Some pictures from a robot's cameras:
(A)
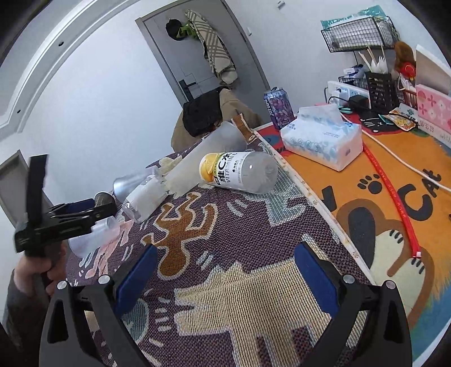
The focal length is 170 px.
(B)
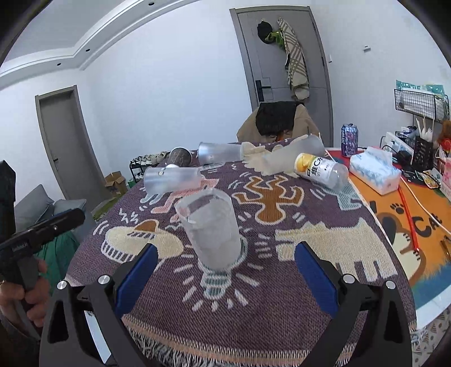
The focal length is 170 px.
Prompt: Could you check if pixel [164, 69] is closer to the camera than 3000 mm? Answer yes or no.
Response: yes

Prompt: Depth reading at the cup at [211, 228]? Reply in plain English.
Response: The estimated depth of the cup at [211, 228] from the camera is 187 mm.

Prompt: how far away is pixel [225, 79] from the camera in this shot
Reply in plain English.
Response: The distance between the lens and pixel [225, 79] is 1531 mm.

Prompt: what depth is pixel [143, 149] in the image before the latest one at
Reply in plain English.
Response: In camera coordinates, pixel [143, 149] in the image before the latest one has a depth of 1684 mm.

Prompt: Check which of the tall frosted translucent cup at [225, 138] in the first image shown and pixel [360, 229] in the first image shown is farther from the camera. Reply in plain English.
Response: Of the tall frosted translucent cup at [225, 138] in the first image shown and pixel [360, 229] in the first image shown, the one sitting further away is the tall frosted translucent cup at [225, 138] in the first image shown.

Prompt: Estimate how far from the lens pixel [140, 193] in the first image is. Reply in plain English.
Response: Relative to the camera, pixel [140, 193] in the first image sits at a depth of 340 mm.

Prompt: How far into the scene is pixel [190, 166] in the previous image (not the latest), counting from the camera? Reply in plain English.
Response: Looking through the camera, pixel [190, 166] in the previous image (not the latest) is about 356 mm away.

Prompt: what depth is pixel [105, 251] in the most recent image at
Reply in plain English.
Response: The photo places pixel [105, 251] in the most recent image at a depth of 304 mm.

